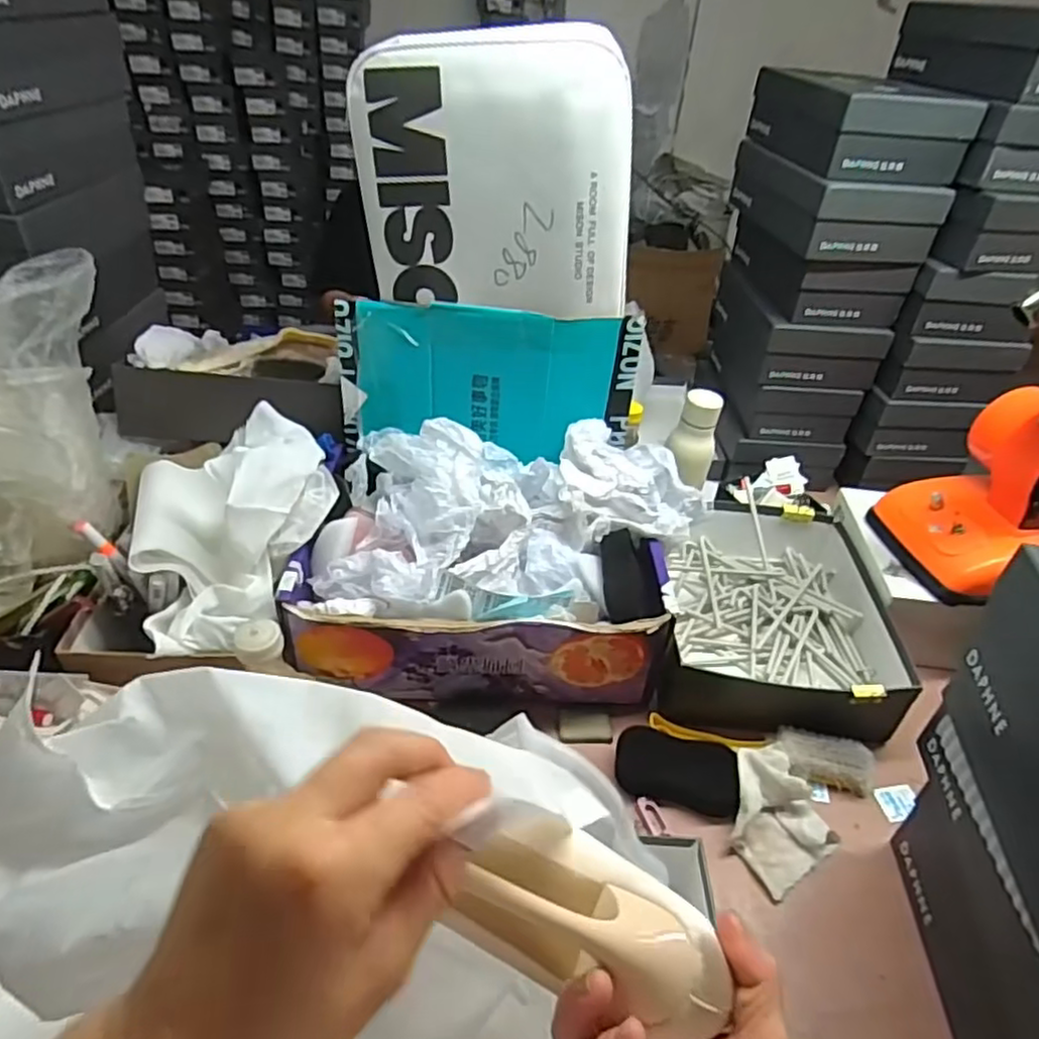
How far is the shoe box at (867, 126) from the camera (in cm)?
93.6
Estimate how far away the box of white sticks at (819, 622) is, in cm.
87.0
